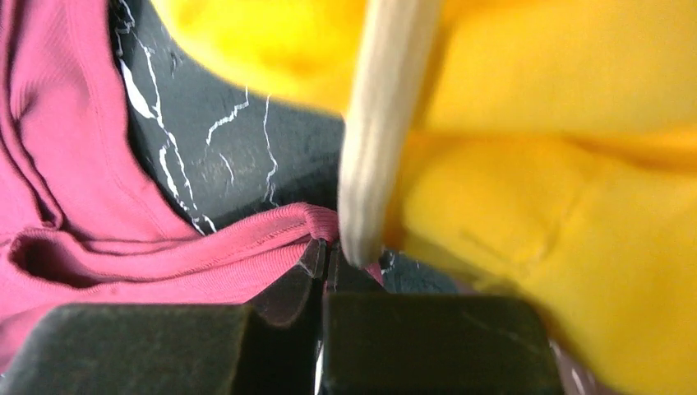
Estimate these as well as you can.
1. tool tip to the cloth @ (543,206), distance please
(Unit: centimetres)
8.7
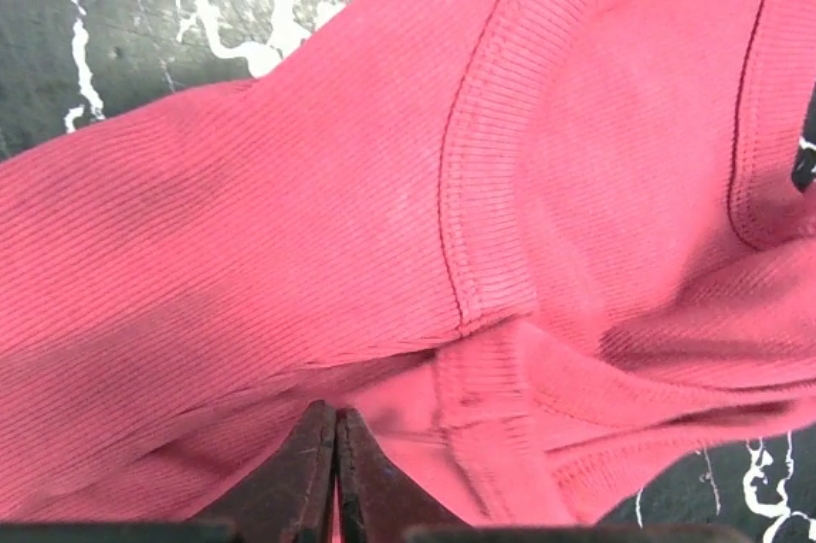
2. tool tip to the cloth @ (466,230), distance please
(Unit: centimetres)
5.5
